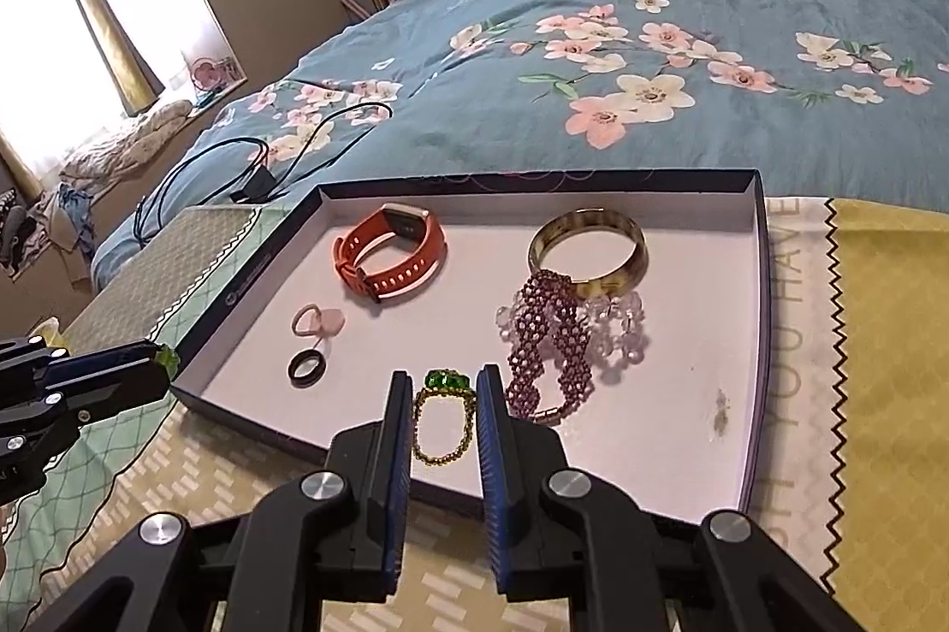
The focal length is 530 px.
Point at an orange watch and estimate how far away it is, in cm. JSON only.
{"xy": [406, 223], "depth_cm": 32.3}
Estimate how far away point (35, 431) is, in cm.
13.9
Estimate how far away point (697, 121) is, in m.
0.448
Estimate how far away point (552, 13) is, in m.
0.746
